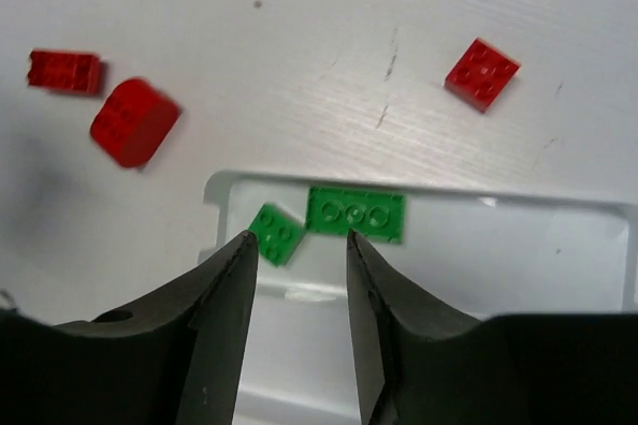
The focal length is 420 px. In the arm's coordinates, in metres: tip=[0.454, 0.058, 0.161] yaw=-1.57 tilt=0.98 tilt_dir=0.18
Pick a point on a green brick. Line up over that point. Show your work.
Green brick: at (375, 214)
Spot straight below the gripper: (363, 233)
Offset right in the picture ≈ 0.009 m
Offset up in the picture ≈ 0.013 m
Picture right, in the arm's axes = (cos(yaw), sin(yaw)) = (cos(-1.57), sin(-1.57)) = (0.001, -1.000)
Picture up, in the arm's axes = (-sin(yaw), cos(yaw)) = (1.000, 0.001)
Move = offset right × picture right + offset up × picture up = 0.009 × (0.001, -1.000) + 0.013 × (1.000, 0.001) = (0.013, -0.009) m
Goal = tip + move = (0.454, 0.058) + (0.013, -0.009) = (0.467, 0.049) m
Length of the move = √(0.013² + (-0.009)²) = 0.016 m
Already lined up (within 0.02 m)? 0.016 < 0.02, so yes
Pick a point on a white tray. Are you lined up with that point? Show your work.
White tray: at (492, 252)
Spot straight below the gripper: (363, 233)
Offset right in the picture ≈ 0.081 m
Offset up in the picture ≈ -0.010 m
Picture right, in the arm's axes = (cos(yaw), sin(yaw)) = (cos(-1.57), sin(-1.57)) = (0.001, -1.000)
Picture up, in the arm's axes = (-sin(yaw), cos(yaw)) = (1.000, 0.001)
Move = offset right × picture right + offset up × picture up = 0.081 × (0.001, -1.000) + (-0.010) × (1.000, 0.001) = (-0.010, -0.081) m
Goal = tip + move = (0.454, 0.058) + (-0.010, -0.081) = (0.444, -0.023) m
Length of the move = √((-0.010)² + (-0.081)²) = 0.082 m
Lined up (within 0.02 m)? 0.082 ≥ 0.02, so no
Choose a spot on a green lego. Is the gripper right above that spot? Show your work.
Green lego: at (277, 231)
Spot straight below the gripper: (363, 233)
Offset right in the picture ≈ -0.054 m
Offset up in the picture ≈ 0.001 m
Picture right, in the arm's axes = (cos(yaw), sin(yaw)) = (cos(-1.57), sin(-1.57)) = (0.001, -1.000)
Picture up, in the arm's axes = (-sin(yaw), cos(yaw)) = (1.000, 0.001)
Move = offset right × picture right + offset up × picture up = -0.054 × (0.001, -1.000) + 0.001 × (1.000, 0.001) = (0.001, 0.054) m
Goal = tip + move = (0.454, 0.058) + (0.001, 0.054) = (0.455, 0.112) m
Length of the move = √(0.001² + 0.054²) = 0.054 m
Lined up (within 0.02 m)? 0.054 ≥ 0.02, so no
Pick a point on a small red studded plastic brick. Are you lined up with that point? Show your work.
Small red studded plastic brick: at (480, 75)
Spot straight below the gripper: (363, 233)
Offset right in the picture ≈ 0.074 m
Offset up in the picture ≈ 0.096 m
Picture right, in the arm's axes = (cos(yaw), sin(yaw)) = (cos(-1.57), sin(-1.57)) = (0.001, -1.000)
Picture up, in the arm's axes = (-sin(yaw), cos(yaw)) = (1.000, 0.001)
Move = offset right × picture right + offset up × picture up = 0.074 × (0.001, -1.000) + 0.096 × (1.000, 0.001) = (0.096, -0.074) m
Goal = tip + move = (0.454, 0.058) + (0.096, -0.074) = (0.550, -0.016) m
Length of the move = √(0.096² + (-0.074)²) = 0.121 m
Lined up (within 0.02 m)? 0.121 ≥ 0.02, so no
